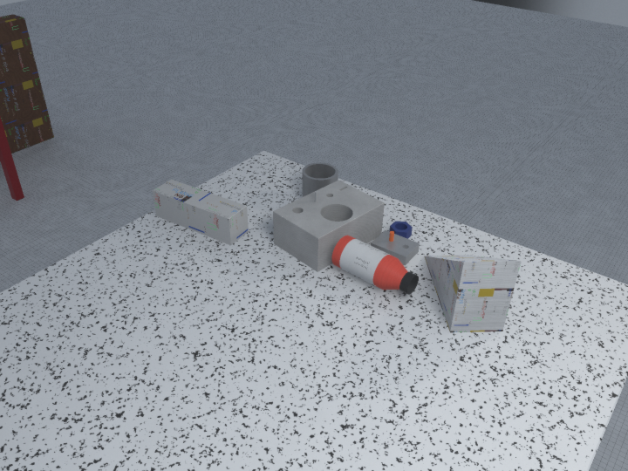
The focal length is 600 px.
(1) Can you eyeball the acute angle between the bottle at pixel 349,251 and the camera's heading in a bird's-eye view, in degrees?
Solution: 51 degrees
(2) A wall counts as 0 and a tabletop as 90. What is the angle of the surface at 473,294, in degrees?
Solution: 0 degrees
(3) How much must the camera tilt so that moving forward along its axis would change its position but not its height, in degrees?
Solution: 35 degrees
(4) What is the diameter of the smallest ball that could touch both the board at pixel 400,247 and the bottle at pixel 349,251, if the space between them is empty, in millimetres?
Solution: 31 millimeters
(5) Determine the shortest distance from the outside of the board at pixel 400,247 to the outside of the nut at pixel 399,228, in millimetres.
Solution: 7 millimeters
